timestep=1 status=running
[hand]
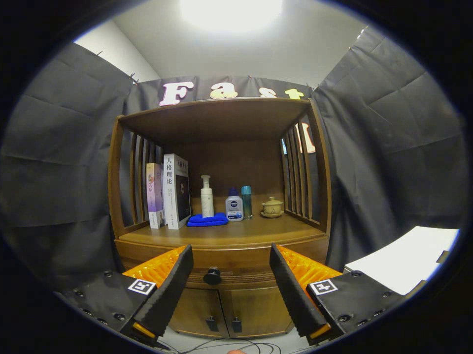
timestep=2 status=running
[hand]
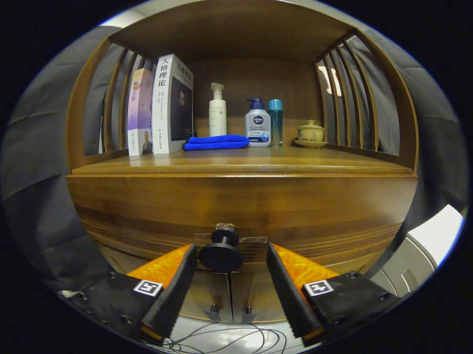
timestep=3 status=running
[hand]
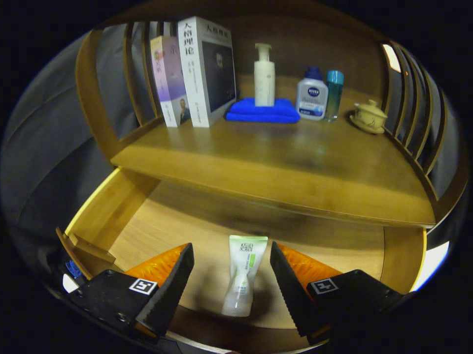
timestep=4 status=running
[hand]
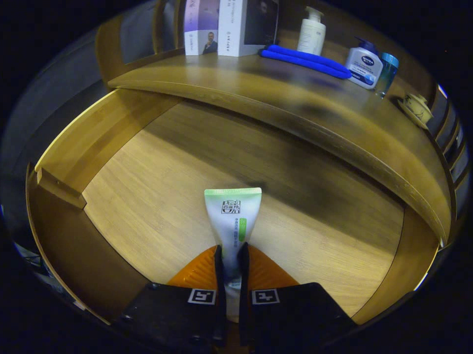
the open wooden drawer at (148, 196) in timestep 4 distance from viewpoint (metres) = 0.165
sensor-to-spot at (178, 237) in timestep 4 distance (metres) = 0.143
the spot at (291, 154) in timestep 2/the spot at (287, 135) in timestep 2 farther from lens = spot at (287, 135) in timestep 2
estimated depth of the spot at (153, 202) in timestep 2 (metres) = 0.152
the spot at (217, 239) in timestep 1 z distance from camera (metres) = 0.366
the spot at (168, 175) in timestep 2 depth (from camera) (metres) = 0.147
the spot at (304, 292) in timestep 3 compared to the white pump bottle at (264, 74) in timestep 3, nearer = spot at (304, 292) in timestep 3
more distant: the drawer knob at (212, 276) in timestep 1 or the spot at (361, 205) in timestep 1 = spot at (361, 205) in timestep 1
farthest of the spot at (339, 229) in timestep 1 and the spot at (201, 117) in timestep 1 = spot at (339, 229) in timestep 1
